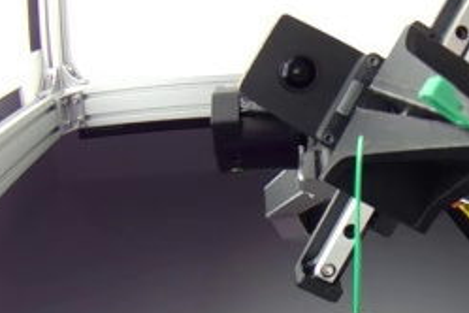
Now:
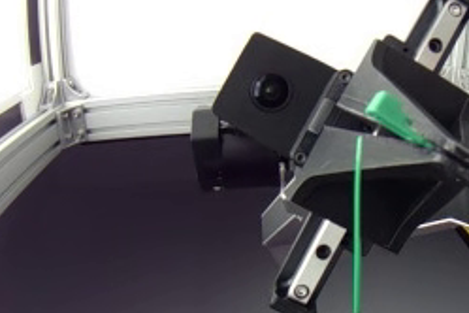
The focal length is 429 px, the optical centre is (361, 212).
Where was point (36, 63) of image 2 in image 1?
[36, 50]
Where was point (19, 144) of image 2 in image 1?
[19, 128]
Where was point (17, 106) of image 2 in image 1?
[17, 91]
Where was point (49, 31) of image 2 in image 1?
[49, 20]
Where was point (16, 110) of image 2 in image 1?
[15, 95]
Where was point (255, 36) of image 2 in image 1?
moved
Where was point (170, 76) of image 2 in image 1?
[169, 61]
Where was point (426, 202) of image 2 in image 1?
moved
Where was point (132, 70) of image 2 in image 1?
[132, 56]
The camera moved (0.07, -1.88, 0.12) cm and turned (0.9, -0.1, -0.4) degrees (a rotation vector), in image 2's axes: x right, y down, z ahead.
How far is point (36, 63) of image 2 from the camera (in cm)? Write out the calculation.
Match in image 1: (36, 50)
Lens distortion: too large to triangulate
Depth by eye ≈ 55.3 cm
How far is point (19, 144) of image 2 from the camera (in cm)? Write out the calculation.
Match in image 1: (19, 128)
Lens distortion: too large to triangulate
Depth by eye ≈ 48.2 cm
